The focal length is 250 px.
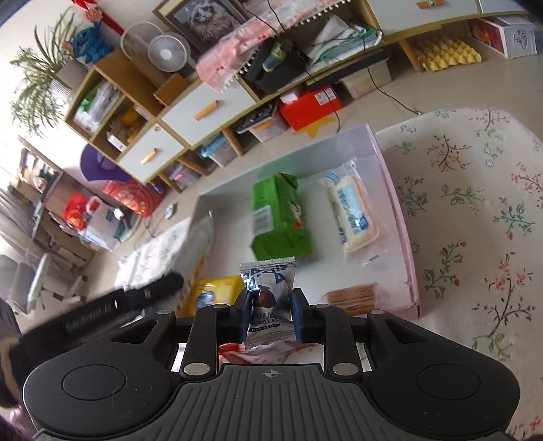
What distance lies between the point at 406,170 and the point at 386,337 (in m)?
0.217

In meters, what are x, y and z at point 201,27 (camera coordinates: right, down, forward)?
(-0.302, -0.876, 0.779)

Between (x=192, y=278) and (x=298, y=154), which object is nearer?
(x=192, y=278)

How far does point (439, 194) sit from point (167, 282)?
249mm

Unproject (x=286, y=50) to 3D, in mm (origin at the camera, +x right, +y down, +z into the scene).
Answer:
(49, -627, 696)

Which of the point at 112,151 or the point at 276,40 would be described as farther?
the point at 112,151

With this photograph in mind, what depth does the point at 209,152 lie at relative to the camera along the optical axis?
43.29 inches

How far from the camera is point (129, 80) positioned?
79.2cm

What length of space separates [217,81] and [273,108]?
24.4 centimetres

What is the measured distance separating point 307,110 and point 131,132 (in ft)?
2.774

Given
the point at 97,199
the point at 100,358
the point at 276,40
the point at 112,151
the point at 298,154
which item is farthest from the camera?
the point at 97,199

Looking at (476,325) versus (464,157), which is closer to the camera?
(476,325)

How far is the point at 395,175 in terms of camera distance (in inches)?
9.32

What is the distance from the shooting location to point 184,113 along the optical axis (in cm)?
89.3

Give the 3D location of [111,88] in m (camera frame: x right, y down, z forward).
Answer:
(-0.656, -0.598, 0.752)

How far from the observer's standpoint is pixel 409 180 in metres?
0.224

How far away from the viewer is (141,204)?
1383 millimetres

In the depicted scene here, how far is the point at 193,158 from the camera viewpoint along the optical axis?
3.805ft

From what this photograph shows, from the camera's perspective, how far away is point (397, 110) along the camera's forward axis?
709mm

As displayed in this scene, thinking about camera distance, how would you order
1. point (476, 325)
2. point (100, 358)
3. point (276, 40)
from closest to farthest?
point (100, 358) < point (476, 325) < point (276, 40)

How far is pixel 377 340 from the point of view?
72 millimetres

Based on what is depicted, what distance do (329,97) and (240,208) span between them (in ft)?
2.386

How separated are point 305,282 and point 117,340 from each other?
193 mm
